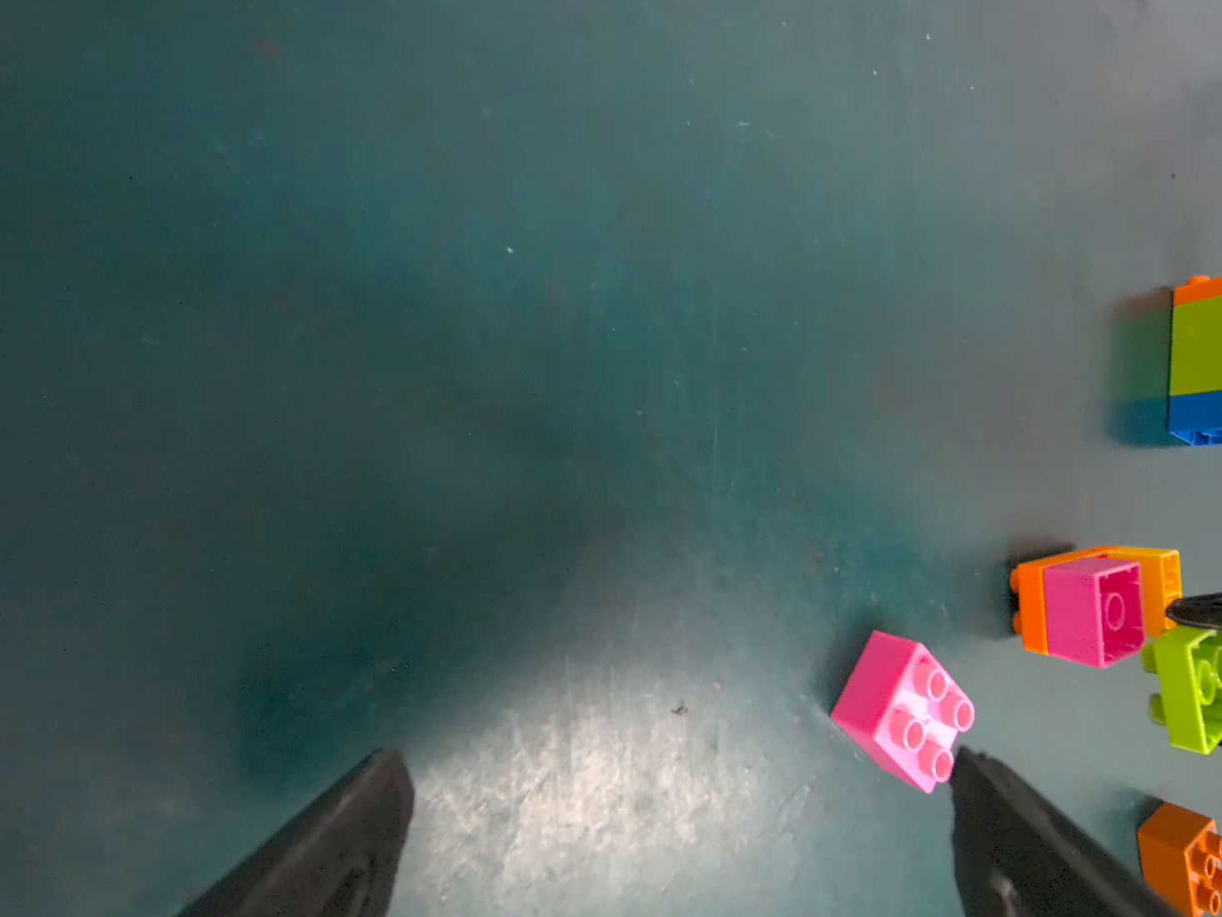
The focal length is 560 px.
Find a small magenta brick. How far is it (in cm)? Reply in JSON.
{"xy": [902, 710], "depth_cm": 16.5}
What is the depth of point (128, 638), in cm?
9.8
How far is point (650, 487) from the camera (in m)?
0.147
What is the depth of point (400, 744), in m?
0.118
